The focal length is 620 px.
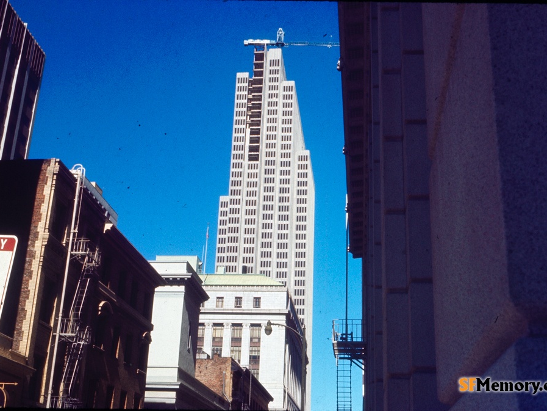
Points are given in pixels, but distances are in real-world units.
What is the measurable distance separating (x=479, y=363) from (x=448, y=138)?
1.32 metres

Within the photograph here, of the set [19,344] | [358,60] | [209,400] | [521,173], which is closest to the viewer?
[521,173]

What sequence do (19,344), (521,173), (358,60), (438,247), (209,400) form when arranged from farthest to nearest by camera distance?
(209,400), (19,344), (358,60), (438,247), (521,173)

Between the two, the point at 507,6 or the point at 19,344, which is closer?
the point at 507,6

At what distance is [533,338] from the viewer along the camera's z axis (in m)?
2.18

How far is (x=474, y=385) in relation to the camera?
2821 millimetres

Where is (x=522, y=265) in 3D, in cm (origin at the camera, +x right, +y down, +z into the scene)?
(88, 21, 218)

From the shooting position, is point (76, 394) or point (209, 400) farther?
point (209, 400)

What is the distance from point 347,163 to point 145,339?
90.3 feet

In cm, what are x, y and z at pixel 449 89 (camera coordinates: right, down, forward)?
(99, -65, 346)

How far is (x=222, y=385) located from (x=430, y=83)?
228 ft

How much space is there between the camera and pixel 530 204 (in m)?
2.21

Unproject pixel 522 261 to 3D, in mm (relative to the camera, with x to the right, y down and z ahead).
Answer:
(884, 199, 2177)

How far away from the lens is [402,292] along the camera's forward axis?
9083mm

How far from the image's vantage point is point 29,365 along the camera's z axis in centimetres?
2961

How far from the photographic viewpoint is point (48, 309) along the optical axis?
1290 inches

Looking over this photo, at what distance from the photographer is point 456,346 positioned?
325 centimetres

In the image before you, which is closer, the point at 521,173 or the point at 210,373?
the point at 521,173

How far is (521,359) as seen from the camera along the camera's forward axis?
2183 mm

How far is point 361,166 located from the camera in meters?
28.0

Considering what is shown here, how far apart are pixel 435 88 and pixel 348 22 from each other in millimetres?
17339

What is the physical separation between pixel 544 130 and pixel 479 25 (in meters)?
0.61

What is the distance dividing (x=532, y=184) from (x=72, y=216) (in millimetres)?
35177
